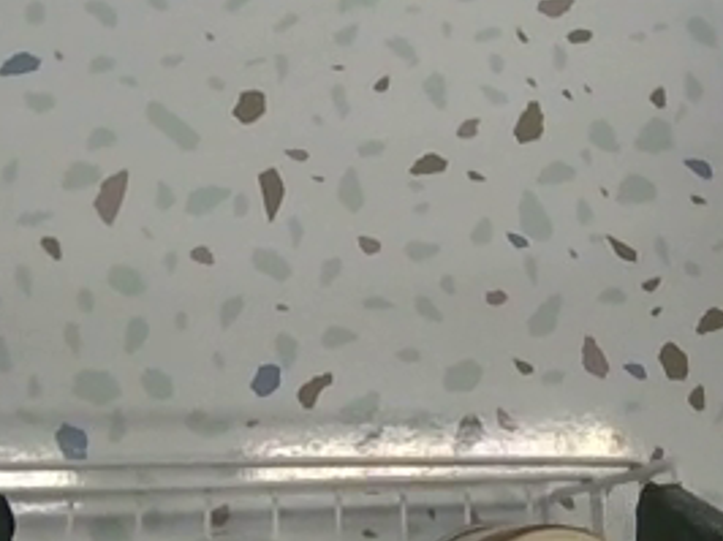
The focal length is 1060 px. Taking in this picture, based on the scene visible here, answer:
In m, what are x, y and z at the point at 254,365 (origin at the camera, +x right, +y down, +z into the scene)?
(-0.048, 0.043, 0.480)

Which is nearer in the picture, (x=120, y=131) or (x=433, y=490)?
(x=433, y=490)

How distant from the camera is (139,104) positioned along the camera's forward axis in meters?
0.511

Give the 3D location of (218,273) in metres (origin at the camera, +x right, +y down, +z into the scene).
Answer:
(-0.065, 0.002, 0.491)

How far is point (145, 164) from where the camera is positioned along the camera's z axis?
0.502m

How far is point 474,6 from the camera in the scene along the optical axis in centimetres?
55.5

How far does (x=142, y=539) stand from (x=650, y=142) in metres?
0.317

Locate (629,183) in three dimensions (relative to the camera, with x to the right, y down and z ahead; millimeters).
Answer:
(136, -44, 537)

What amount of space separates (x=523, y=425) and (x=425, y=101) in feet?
0.550

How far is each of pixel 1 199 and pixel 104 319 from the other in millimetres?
73

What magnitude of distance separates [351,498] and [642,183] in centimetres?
21.8

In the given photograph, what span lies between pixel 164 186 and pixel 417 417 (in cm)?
15.9

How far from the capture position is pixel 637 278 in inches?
20.52

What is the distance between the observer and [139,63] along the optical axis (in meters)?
0.518

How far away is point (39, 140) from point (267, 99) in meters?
0.109

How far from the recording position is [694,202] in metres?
0.539

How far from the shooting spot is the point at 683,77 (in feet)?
1.838

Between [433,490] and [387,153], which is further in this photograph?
[387,153]

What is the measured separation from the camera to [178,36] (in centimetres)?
52.5

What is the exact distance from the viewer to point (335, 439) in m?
0.475
